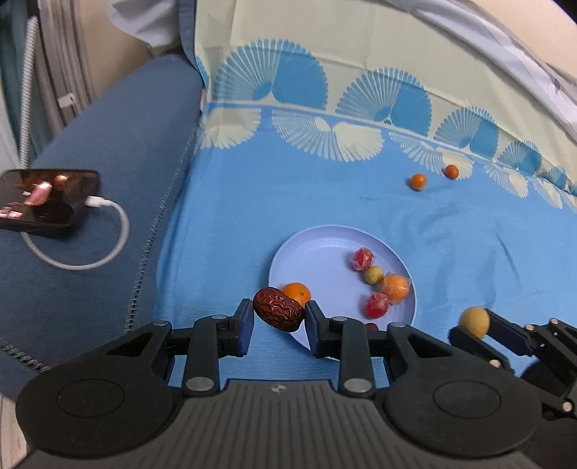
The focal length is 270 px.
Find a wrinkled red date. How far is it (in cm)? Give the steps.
Position in the image: (283, 313)
Edge pixels: (255, 294), (299, 324)
Span in pixels = sqrt((299 - 255)**2 + (324 - 294)**2) = 53 px
Actual span ~ 3.0 cm
Distance = focal length * actual span / span in pixels = 270 * 3.0 / 53 = 15.3 cm
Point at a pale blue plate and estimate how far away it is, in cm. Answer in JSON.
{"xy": [313, 258], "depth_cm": 36.6}
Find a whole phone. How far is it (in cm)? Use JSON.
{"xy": [53, 189], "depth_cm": 18.1}
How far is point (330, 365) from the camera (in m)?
0.28
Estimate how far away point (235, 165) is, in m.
0.48
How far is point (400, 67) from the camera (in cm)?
50.4
